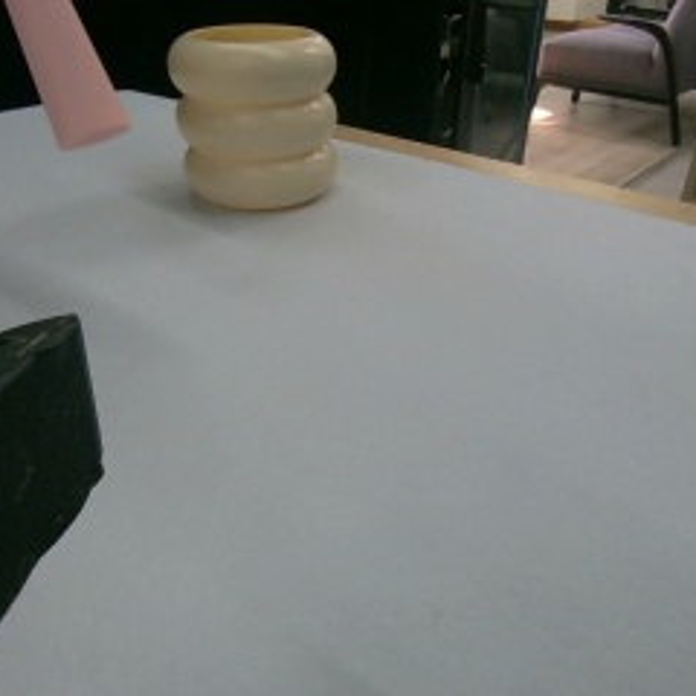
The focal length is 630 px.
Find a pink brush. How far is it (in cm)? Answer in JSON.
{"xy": [88, 114], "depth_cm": 24.4}
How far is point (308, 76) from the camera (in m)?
0.37
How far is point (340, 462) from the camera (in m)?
0.22
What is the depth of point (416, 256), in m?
0.35
